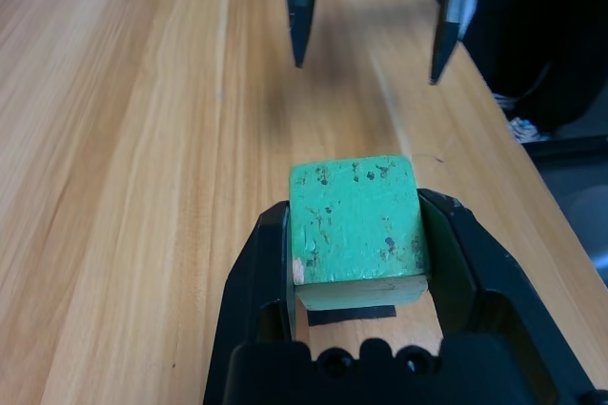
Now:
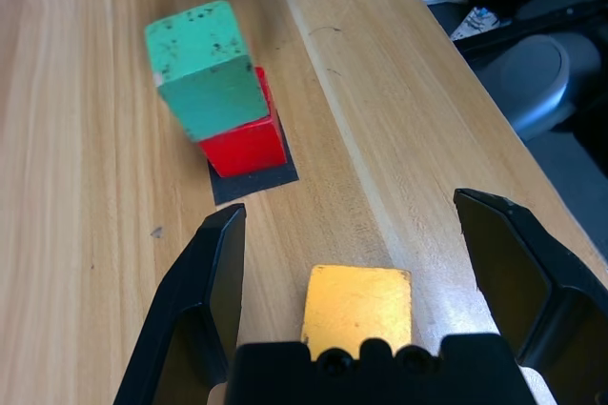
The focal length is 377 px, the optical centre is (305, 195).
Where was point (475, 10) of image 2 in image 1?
[517, 119]
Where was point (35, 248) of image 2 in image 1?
[117, 329]
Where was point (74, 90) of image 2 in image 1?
[177, 164]
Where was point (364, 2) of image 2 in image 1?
[466, 137]
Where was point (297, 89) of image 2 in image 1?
hidden
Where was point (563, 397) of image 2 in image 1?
on the gripper
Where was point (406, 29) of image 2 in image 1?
[508, 174]
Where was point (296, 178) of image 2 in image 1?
[394, 314]
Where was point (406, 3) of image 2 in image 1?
[508, 147]
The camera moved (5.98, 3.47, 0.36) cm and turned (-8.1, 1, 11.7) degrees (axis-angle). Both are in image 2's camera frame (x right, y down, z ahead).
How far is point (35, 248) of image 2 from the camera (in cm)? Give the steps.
Match in image 1: (117, 329)
Lens distortion: small
With the camera's turn undone = (117, 329) rotated by (8.1, -1, -11.7) degrees = (142, 307)
Parallax in x = 142 - 35 = 107 px
Pixels from centre = 142 - 305 = -163 px
Depth = (focal length × move right - pixels from centre × move ahead) / parallax = (377 × 5.98 - (-163) × 0.36) / 107 = (2254.46 - (-58.68)) / 107 = 2313.14 / 107 = 21.6 cm
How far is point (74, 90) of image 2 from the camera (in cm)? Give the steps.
Match in image 1: (177, 164)
Lens distortion: small
With the camera's turn undone = (177, 164) rotated by (8.1, -1, -11.7) degrees = (158, 138)
Parallax in x = 158 - 74 = 84 px
Pixels from centre = 158 - 305 = -147 px
Depth = (focal length × move right - pixels from centre × move ahead) / parallax = (377 × 5.98 - (-147) × 0.36) / 84 = (2254.46 - (-52.92)) / 84 = 2307.38 / 84 = 27.5 cm
